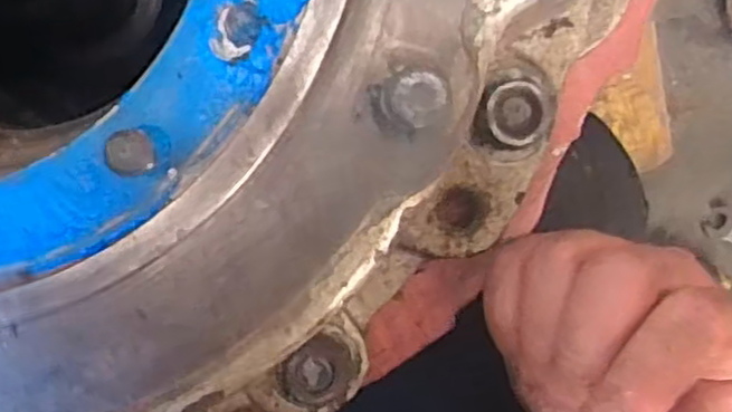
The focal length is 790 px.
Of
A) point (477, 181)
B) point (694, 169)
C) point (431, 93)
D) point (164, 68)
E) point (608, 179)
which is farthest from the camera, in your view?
point (694, 169)

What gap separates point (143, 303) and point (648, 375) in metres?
0.147

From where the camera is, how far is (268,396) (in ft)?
0.989

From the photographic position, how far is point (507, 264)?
28.4 centimetres

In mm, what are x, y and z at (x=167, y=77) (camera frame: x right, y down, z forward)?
(-55, -36, 216)

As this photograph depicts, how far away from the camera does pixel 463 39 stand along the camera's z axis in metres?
0.221

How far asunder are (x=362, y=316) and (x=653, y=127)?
0.500 meters

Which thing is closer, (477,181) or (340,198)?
(340,198)

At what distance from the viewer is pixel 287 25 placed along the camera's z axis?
21.6 cm

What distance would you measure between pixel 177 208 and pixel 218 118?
2.7cm

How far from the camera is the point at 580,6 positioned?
0.301 meters

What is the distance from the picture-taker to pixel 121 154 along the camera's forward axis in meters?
0.186

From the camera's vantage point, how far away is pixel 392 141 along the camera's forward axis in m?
0.221

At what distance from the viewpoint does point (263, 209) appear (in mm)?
221

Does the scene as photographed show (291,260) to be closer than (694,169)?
Yes

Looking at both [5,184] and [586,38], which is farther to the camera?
[586,38]

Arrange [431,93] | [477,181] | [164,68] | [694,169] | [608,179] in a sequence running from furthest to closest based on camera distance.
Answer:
[694,169]
[608,179]
[477,181]
[164,68]
[431,93]

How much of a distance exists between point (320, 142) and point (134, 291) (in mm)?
68

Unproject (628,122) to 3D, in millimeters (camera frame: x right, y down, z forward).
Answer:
(229, -73, 702)

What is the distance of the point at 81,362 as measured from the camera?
220mm

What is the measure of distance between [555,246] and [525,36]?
0.274 ft

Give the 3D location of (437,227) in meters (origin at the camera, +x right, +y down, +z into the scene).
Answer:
(0.027, 0.008, 0.298)

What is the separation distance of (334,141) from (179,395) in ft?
0.286
